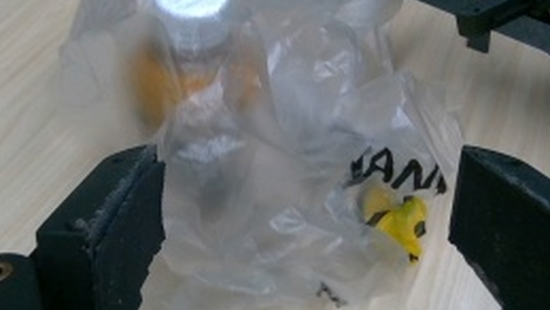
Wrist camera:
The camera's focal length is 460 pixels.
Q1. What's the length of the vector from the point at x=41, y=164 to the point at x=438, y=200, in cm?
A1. 28.0

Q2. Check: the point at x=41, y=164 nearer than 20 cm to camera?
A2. Nope.

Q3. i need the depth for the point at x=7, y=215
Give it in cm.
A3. 28.6

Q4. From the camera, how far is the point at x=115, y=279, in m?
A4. 0.074

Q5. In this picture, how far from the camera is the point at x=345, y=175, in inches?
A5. 11.6

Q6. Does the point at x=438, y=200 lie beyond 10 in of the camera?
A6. Yep.

